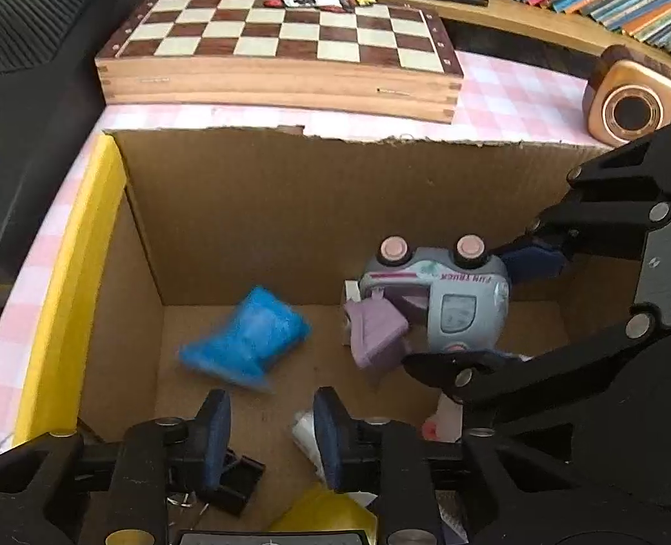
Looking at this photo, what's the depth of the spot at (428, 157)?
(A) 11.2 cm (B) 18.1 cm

(B) 18.1 cm

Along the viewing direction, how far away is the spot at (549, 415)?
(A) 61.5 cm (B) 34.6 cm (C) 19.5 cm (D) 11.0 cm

(D) 11.0 cm

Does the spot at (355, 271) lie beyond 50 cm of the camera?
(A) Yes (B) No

(B) No

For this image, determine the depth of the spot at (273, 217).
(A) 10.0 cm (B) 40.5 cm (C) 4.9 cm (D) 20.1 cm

(D) 20.1 cm

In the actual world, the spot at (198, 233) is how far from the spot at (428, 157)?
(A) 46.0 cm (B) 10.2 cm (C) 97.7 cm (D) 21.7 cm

(B) 10.2 cm

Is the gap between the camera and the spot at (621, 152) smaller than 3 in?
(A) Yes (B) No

(B) No

